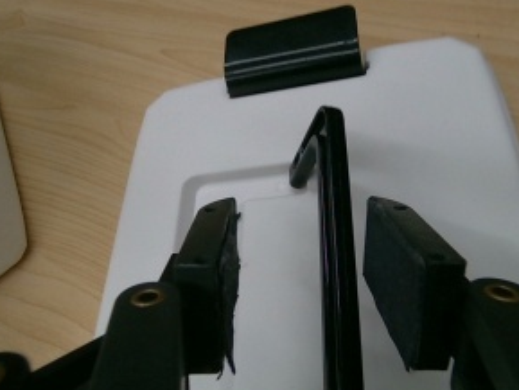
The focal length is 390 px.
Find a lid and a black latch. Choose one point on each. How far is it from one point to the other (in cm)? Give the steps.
Lid: at (448, 121), depth ≈ 16.5 cm
Black latch: at (293, 49), depth ≈ 18.4 cm
Difference across the image ≈ 7.5 cm
Depth difference = 18.4 − 16.5 = 1.9 cm
Total distance = √(difference across the image² + depth difference²) = √(7.5² + 1.9²) = 7.7 cm
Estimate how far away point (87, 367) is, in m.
0.066
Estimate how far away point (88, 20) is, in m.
0.322
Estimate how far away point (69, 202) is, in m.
0.239
